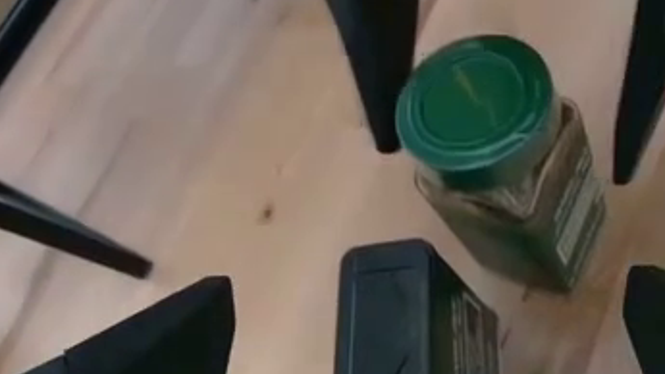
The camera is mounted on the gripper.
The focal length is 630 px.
dist point x=538, y=72 to point x=544, y=226 (centimeters)? Reply in plain English.
=> Roughly 5.0 cm in a straight line.
At what distance from the camera does point x=211, y=346 appear (centimeters)? Reply in plain English.
=> Maybe 10.3 cm.
Give me the range from the camera to point x=538, y=72. Use centimeters. Reply in plain English.
=> Approximately 16.4 cm.
Which has the larger depth value, point x=544, y=226 or point x=658, y=83? Reply in plain English.
=> Probably point x=544, y=226.
Camera-to-point x=575, y=369 range (centimeters)? Reply in plain English.
=> Somewhere near 22.7 cm.
What's the depth of point x=544, y=35 in this frame (centimeters)? Reply in plain English.
=> Point x=544, y=35 sits about 29.8 cm away.
At what distance from the camera does point x=313, y=157 appear (centimeters)? Reply in plain English.
=> It's about 33.4 cm away.
